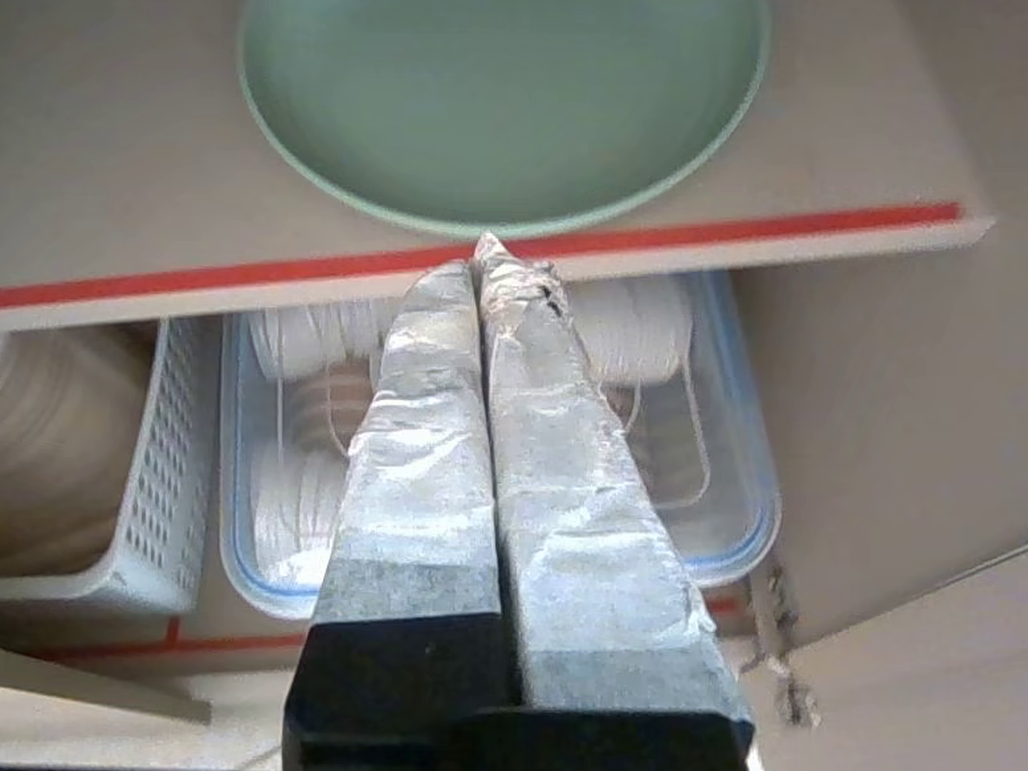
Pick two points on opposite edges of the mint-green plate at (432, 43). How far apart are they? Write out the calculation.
Physical size ≈ 20.5 cm
Opposite edges: (240, 43), (767, 43)
Size in pixels = 767 - 240 = 527 px
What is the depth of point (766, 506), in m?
0.45
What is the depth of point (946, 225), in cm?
30.2
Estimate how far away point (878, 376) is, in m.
0.39
